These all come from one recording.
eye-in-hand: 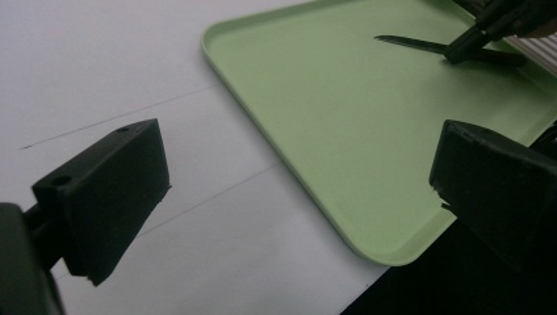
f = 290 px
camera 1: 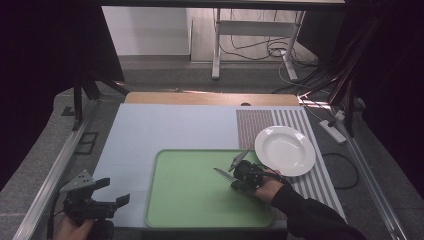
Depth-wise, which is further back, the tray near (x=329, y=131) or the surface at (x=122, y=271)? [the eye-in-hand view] Farther: the tray near (x=329, y=131)
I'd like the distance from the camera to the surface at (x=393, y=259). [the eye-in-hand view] Around 19.1 centimeters.
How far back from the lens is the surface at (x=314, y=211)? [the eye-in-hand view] Around 20.5 centimeters.
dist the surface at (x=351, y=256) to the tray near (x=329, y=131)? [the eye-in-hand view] About 10.3 centimeters.
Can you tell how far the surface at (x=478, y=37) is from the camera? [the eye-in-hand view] The depth is 31.5 centimeters.
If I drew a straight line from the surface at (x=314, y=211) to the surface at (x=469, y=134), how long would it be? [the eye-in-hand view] Straight line: 13.7 centimeters.
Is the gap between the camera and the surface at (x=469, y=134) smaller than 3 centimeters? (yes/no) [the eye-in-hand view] No.
